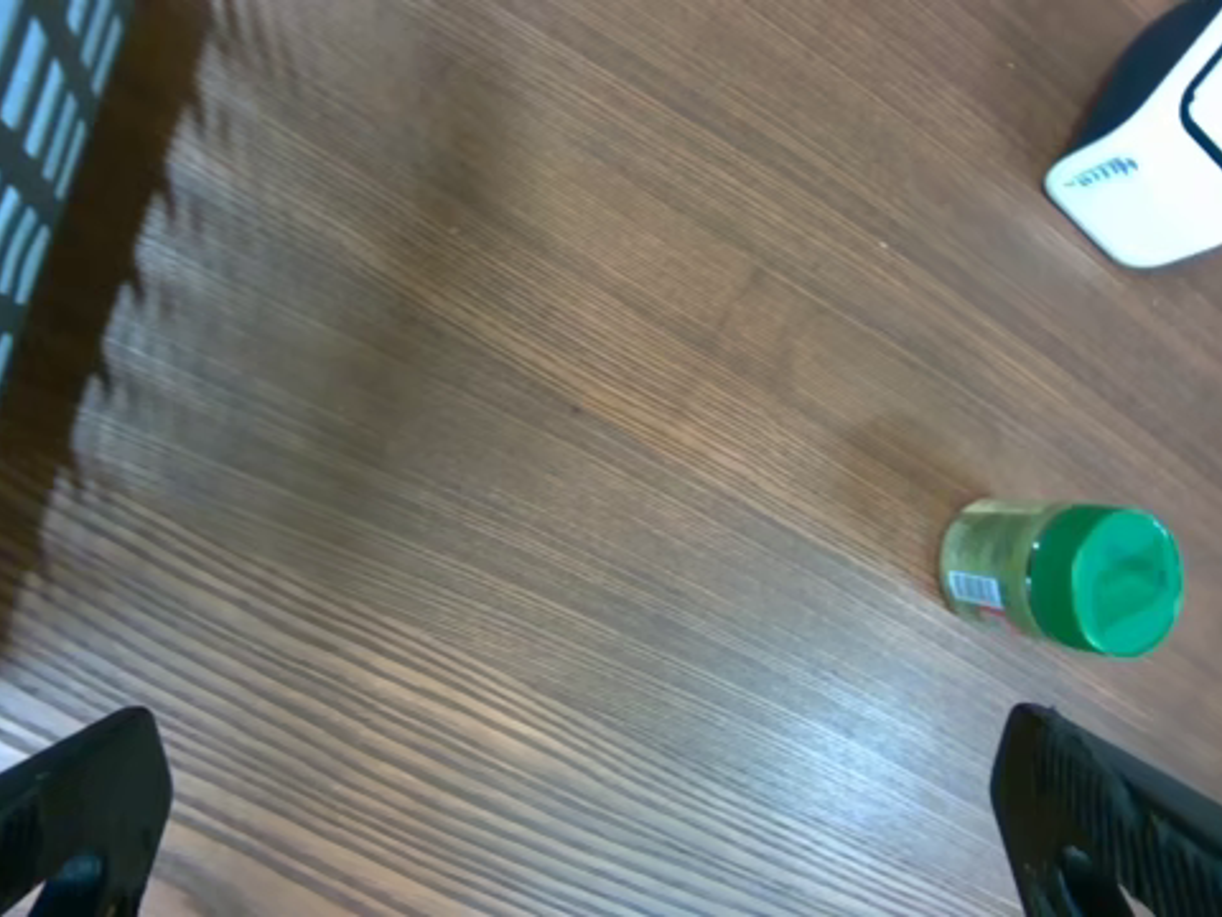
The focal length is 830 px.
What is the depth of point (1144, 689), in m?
0.47
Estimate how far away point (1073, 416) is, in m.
0.45
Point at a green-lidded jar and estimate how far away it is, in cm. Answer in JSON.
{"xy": [1060, 571], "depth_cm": 35.1}
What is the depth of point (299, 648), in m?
0.33
